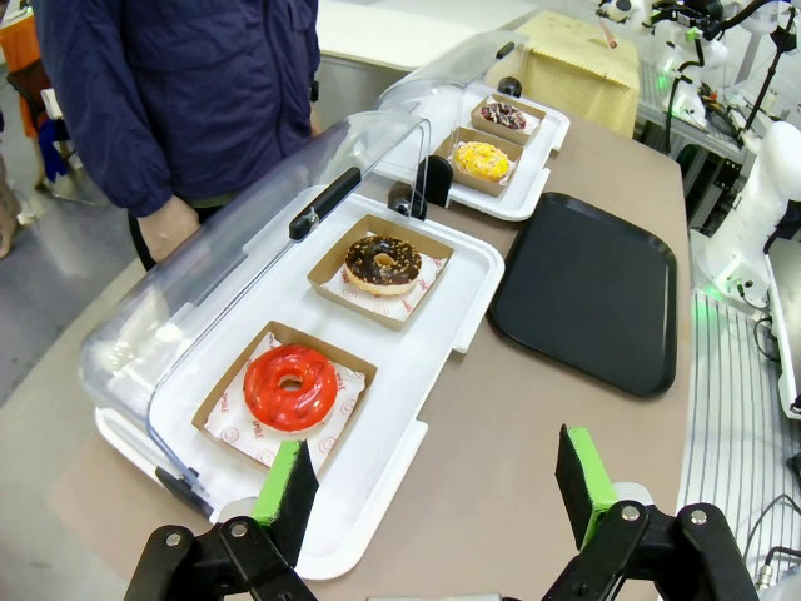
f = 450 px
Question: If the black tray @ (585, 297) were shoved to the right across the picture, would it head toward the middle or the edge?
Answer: The edge

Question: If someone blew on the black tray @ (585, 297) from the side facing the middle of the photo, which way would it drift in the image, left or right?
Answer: Right

